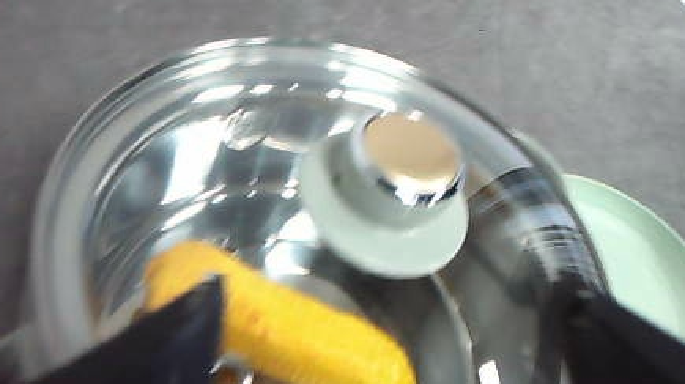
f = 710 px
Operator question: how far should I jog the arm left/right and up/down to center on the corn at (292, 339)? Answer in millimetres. left 41 millimetres; down 106 millimetres
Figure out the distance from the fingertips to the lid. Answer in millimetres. 119 millimetres
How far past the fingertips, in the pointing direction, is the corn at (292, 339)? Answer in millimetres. 137 millimetres
